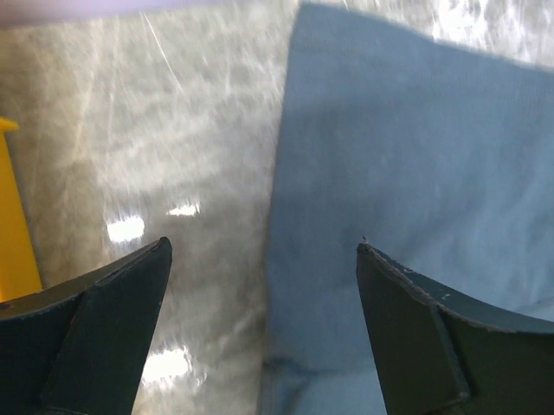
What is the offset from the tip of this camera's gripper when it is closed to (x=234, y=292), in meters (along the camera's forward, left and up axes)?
(0.027, 0.016, -0.025)

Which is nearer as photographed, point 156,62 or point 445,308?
point 445,308

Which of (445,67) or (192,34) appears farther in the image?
(445,67)

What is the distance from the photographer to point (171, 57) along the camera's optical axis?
165 mm

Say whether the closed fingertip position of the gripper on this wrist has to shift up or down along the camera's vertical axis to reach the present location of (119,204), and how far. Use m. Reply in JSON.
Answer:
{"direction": "up", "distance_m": 0.020}

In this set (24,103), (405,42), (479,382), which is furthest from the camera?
(405,42)

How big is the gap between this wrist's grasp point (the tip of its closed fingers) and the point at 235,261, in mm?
31

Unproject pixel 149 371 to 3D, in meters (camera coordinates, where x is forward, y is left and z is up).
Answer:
(0.171, 0.064, -0.082)

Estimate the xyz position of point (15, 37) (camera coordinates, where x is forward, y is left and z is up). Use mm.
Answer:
(154, 120, 79)

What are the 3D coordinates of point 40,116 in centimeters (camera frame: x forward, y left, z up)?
(15.7, 11.0, 4.4)

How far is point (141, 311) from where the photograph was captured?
0.387 ft

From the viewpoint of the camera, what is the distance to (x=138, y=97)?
16.4cm

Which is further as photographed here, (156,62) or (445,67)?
(445,67)

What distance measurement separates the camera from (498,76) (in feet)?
0.636

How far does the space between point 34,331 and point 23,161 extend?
0.123 m

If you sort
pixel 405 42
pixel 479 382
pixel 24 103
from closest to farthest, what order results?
pixel 479 382
pixel 24 103
pixel 405 42

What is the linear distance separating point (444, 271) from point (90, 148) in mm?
200

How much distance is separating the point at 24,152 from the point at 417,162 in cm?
19.9

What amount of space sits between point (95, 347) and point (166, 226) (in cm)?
8.5

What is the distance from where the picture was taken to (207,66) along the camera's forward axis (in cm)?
16.8

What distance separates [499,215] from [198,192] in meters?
0.174

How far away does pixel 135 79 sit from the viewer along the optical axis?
6.42 inches

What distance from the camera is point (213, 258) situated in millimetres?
173

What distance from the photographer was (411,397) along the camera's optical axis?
8.8cm

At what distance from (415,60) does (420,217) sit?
87 millimetres

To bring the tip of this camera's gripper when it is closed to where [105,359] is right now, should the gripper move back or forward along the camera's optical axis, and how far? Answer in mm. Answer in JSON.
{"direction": "back", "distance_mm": 55}

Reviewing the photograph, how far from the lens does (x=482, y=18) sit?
0.191 meters
